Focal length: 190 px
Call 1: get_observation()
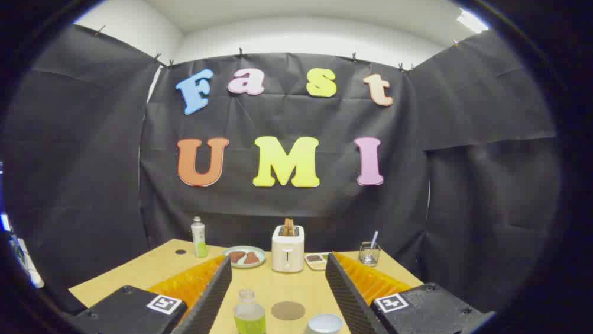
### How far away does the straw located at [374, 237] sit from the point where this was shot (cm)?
Approx. 75 cm

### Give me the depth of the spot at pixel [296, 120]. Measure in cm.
Approx. 105 cm

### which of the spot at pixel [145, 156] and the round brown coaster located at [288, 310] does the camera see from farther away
The spot at pixel [145, 156]

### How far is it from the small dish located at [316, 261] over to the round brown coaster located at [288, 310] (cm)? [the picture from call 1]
Approx. 35 cm

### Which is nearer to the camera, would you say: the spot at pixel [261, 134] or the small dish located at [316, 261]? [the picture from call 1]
The small dish located at [316, 261]

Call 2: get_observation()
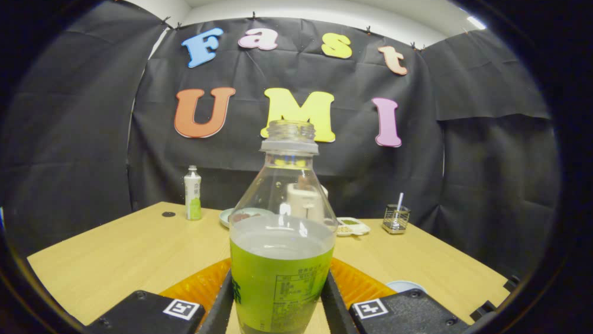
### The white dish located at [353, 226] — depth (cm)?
Approx. 63 cm

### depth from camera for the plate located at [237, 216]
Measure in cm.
Approx. 10 cm

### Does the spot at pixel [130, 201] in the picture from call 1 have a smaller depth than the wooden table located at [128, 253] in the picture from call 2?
No

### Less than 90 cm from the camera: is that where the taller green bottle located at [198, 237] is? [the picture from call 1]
Yes

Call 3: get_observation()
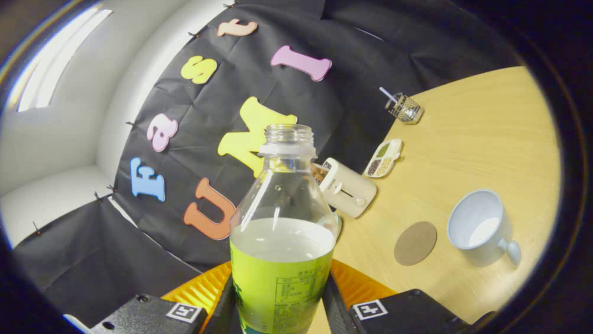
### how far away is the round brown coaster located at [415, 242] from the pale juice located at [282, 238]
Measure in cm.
Approx. 34 cm

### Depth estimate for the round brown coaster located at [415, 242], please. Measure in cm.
Approx. 29 cm

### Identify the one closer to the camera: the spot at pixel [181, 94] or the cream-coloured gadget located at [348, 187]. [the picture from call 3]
The cream-coloured gadget located at [348, 187]

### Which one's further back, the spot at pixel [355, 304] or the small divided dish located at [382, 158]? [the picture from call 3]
The small divided dish located at [382, 158]

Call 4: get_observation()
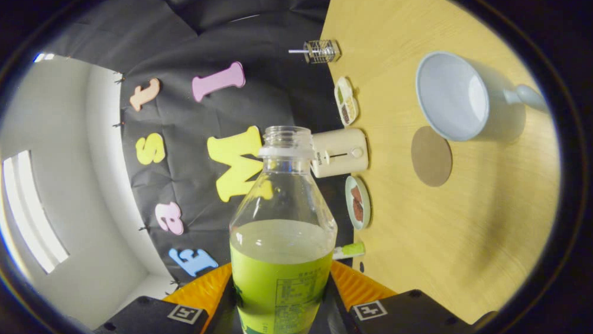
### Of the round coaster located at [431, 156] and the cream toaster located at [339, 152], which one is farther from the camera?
The cream toaster

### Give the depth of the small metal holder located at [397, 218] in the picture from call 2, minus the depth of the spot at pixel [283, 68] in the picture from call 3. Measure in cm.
-20 cm

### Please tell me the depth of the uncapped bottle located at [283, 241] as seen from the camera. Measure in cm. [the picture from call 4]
Approx. 9 cm

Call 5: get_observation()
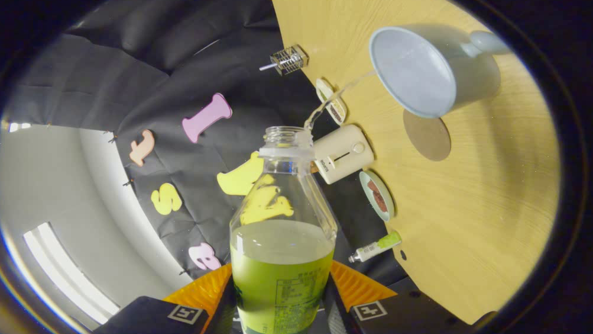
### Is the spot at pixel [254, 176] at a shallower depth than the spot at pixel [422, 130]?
No

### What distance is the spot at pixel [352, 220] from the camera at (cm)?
Approx. 80 cm

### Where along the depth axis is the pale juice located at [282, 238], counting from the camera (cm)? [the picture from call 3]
Approx. 9 cm

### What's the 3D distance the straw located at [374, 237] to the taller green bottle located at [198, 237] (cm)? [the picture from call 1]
Approx. 78 cm

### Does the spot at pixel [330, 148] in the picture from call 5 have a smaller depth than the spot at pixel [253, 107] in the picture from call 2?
Yes

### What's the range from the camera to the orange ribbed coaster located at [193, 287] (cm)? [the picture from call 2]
Approx. 8 cm

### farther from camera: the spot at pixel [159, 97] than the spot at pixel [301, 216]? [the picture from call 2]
Yes

